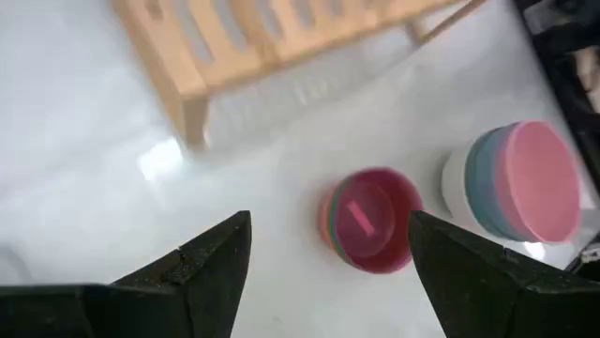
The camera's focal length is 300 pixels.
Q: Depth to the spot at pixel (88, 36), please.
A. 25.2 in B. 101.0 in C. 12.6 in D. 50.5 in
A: C
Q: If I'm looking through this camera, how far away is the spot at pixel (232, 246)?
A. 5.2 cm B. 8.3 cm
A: B
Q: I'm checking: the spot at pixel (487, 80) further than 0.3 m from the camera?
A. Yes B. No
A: A
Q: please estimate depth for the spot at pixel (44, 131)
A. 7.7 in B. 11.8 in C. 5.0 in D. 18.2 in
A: B
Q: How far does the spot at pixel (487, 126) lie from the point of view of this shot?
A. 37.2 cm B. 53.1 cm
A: B
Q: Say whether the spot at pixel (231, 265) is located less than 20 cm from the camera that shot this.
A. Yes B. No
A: A
